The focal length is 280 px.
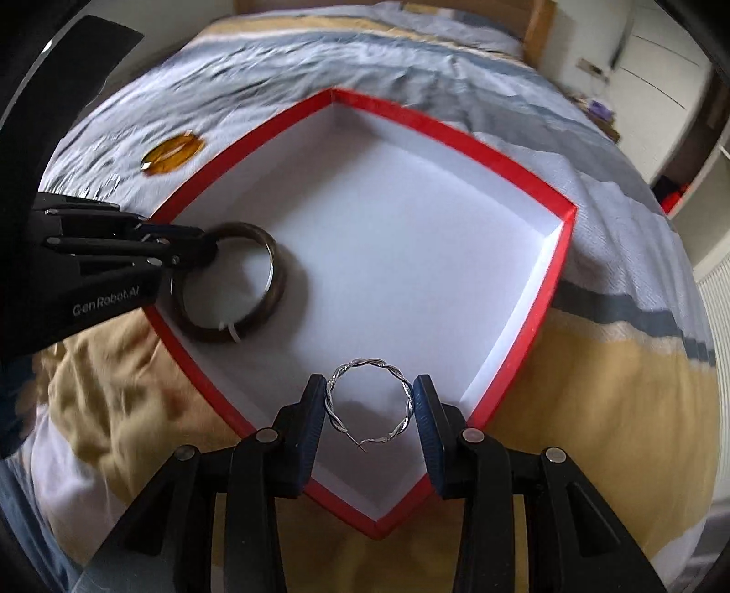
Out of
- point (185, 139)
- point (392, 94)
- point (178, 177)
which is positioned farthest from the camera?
point (392, 94)

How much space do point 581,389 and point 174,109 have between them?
0.574m

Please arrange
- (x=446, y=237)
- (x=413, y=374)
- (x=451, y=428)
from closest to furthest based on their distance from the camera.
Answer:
1. (x=451, y=428)
2. (x=413, y=374)
3. (x=446, y=237)

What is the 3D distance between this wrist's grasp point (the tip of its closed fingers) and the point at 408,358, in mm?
22

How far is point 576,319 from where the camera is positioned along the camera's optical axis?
139 mm

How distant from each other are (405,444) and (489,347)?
0.211 feet

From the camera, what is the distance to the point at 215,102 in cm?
26.8

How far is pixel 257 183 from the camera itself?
17.9 cm

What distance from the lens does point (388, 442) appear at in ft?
0.380

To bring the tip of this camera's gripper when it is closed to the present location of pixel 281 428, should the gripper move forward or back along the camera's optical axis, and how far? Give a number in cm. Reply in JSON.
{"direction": "back", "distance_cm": 5.0}

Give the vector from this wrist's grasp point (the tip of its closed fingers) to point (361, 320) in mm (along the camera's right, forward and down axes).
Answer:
(-6, 11, -32)

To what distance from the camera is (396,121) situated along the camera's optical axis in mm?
169

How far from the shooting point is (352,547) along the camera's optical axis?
0.291 feet

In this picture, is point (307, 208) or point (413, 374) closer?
point (413, 374)

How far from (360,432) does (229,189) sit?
0.579 ft

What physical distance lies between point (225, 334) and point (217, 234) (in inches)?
2.74

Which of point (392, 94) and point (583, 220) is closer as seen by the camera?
point (583, 220)

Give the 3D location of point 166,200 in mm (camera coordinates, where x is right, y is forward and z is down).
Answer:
(-129, 132, -70)

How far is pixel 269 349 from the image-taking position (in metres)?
0.131

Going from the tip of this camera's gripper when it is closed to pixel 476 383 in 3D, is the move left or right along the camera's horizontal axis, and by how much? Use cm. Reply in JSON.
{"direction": "right", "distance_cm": 4.9}

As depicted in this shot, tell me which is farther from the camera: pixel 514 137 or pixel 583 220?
pixel 514 137

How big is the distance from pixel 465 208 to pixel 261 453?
178mm

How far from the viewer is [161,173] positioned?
0.630 feet

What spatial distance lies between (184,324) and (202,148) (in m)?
0.199

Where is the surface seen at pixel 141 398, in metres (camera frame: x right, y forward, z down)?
(-0.117, 0.102, 0.044)

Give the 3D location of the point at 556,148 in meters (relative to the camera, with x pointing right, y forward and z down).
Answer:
(0.228, 0.247, -0.200)

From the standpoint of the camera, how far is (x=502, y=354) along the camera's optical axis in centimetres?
12.6
